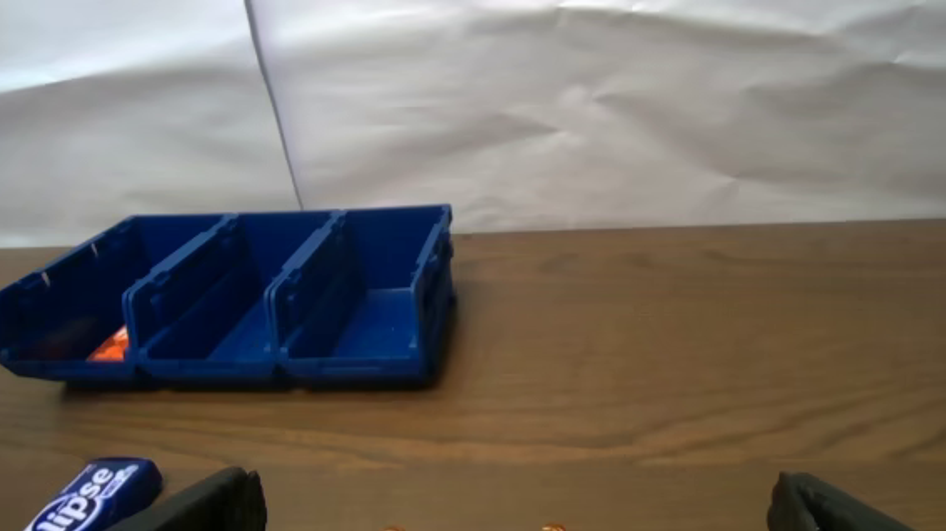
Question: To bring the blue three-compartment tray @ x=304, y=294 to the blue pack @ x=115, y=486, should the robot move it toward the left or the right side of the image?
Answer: left

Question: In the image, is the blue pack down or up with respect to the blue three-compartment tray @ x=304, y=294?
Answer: down

